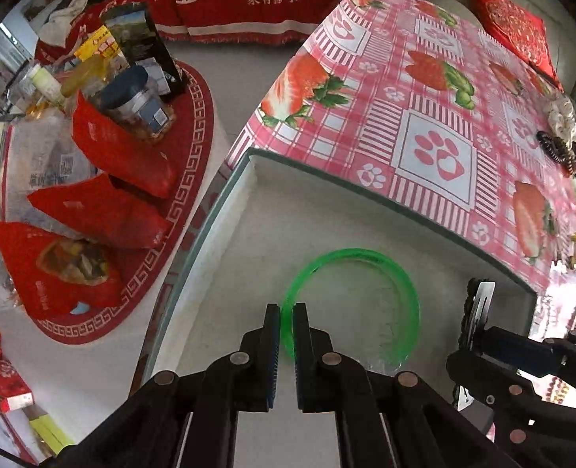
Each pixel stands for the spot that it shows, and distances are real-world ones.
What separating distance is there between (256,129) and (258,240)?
0.07 metres

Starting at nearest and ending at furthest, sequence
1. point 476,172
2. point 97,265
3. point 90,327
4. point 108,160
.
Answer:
1. point 476,172
2. point 108,160
3. point 97,265
4. point 90,327

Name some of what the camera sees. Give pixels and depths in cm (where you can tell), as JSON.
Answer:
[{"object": "clip", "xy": [477, 305], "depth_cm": 10.0}, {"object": "grey-white tray", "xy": [245, 254], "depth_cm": 13.9}, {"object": "translucent green bangle", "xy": [399, 286]}]

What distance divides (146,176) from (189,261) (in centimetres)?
26.5

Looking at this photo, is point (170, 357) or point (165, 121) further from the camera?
point (165, 121)

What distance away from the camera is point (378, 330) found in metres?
0.12

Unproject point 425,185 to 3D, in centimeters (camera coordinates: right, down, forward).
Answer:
(9.7, -3.6, 15.2)

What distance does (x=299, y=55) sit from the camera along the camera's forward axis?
15.2 centimetres

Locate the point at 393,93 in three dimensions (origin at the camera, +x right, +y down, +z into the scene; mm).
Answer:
(92, -124, 173)

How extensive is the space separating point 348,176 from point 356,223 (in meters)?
0.04

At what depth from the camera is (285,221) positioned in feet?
0.46

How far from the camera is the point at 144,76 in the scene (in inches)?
11.30

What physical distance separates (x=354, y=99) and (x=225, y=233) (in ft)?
0.48

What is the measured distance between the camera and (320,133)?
16.4 cm

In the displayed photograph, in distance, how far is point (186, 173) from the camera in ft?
1.25

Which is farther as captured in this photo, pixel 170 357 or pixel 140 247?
pixel 140 247

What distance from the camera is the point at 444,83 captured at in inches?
7.01

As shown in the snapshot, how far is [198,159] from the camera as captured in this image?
388 mm
